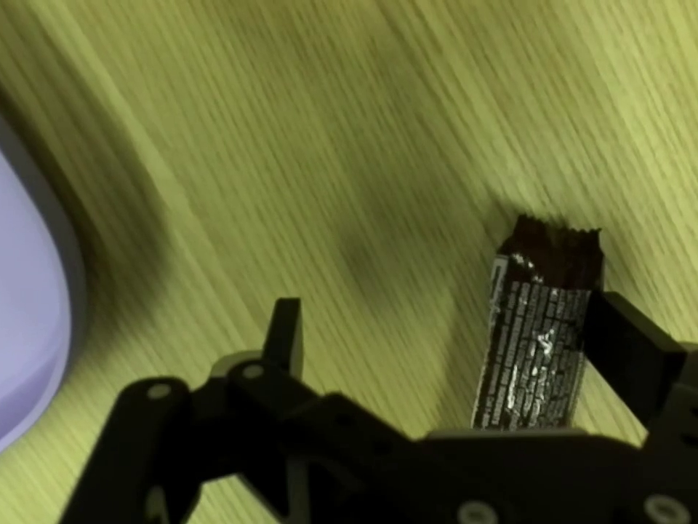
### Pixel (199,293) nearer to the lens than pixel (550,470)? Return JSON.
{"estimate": false}

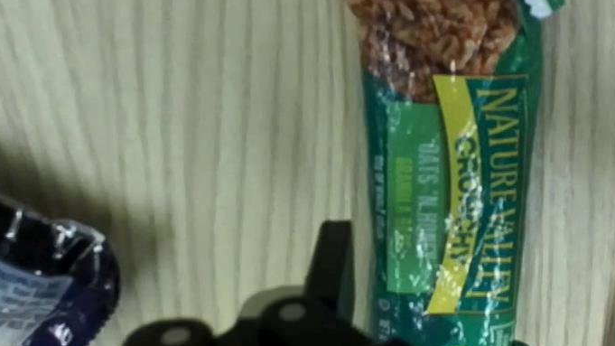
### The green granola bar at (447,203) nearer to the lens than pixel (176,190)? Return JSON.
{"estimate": true}

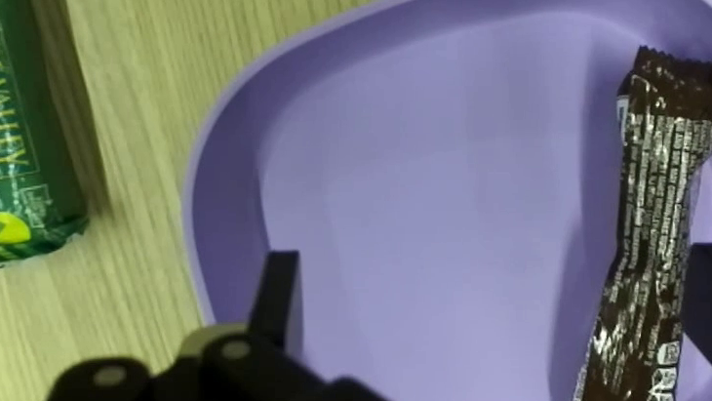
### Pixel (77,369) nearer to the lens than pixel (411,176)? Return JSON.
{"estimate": true}

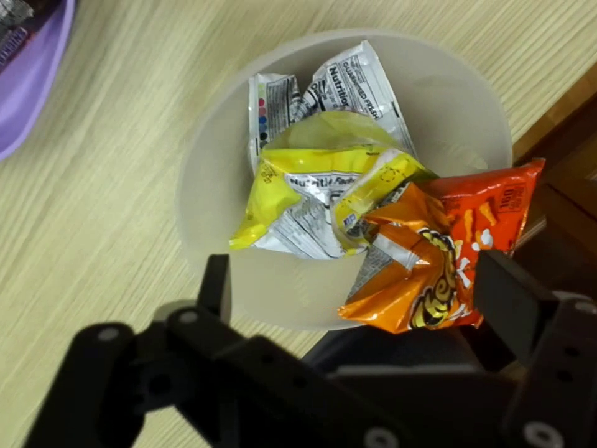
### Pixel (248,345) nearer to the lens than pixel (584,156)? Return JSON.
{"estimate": true}

